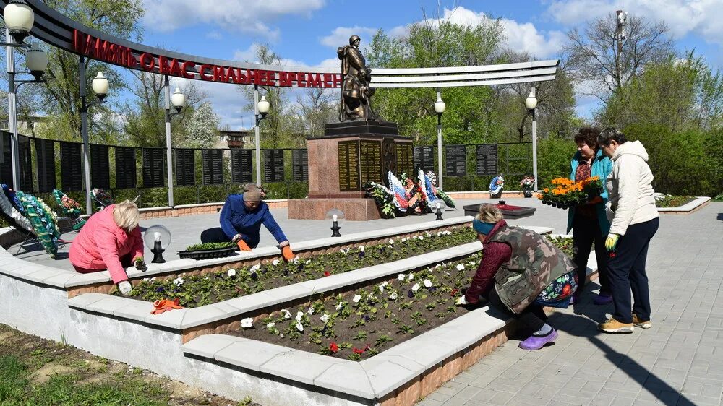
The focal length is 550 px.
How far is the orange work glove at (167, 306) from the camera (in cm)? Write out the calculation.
Edge pixels: (150, 313), (182, 306)
True size ~ 27.9 cm
Apparent size = sqrt((182 - 150)**2 + (313 - 306)**2) = 33 px
Depth = focal length * true size / apparent size = 550 * 27.9 / 33 = 465.0 cm
